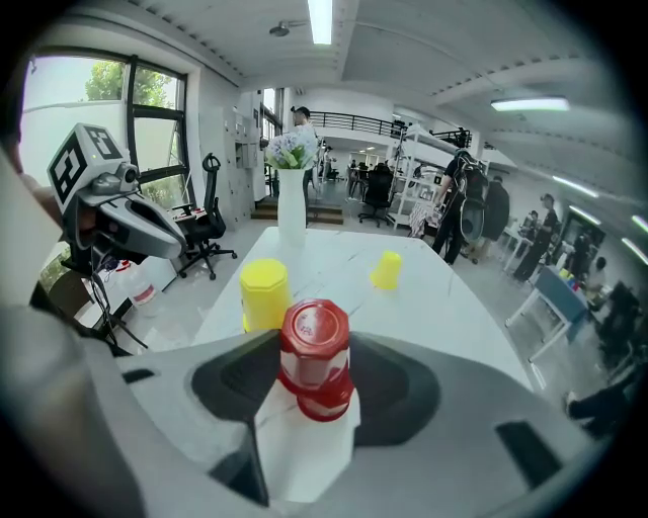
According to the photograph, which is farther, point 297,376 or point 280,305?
point 280,305

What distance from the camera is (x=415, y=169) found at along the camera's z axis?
2.527 metres

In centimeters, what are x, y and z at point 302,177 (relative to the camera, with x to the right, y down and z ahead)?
(-4.0, -23.5, 41.0)

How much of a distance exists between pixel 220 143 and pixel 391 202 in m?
2.993

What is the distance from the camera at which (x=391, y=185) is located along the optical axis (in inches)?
108.41

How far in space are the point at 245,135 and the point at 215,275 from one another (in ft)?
7.657

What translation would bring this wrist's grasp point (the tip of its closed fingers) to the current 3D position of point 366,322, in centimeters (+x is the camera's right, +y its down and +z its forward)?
(10.5, 7.1, 17.3)

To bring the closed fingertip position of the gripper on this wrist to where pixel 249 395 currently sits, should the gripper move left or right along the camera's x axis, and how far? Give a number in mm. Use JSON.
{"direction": "left", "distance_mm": 28}

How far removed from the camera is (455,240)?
156.2 centimetres

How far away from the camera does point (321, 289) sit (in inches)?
13.70

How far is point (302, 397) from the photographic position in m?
0.106

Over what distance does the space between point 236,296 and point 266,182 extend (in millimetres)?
3982

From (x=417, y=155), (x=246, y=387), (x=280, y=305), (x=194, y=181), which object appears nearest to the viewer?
(x=246, y=387)

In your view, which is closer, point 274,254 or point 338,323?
point 338,323

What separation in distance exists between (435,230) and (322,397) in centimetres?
240.6

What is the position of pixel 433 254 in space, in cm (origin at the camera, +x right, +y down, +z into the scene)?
(47.3, -1.9, 52.6)

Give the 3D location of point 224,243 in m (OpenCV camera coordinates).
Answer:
(-1.305, -0.225, 1.990)

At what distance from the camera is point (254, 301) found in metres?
0.136

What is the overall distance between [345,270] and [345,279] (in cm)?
3.7

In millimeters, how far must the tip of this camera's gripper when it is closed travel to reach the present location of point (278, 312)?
51

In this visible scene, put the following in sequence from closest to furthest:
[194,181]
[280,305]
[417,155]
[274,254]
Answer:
[280,305] < [274,254] < [194,181] < [417,155]

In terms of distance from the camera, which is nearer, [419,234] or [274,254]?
[274,254]

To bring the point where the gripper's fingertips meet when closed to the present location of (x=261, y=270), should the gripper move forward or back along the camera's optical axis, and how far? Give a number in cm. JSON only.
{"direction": "forward", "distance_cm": 4.3}

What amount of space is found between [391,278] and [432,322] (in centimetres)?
13.7

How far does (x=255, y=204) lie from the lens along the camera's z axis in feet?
9.723

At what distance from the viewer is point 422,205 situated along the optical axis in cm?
191.0

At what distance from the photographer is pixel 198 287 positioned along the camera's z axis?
1.278 meters
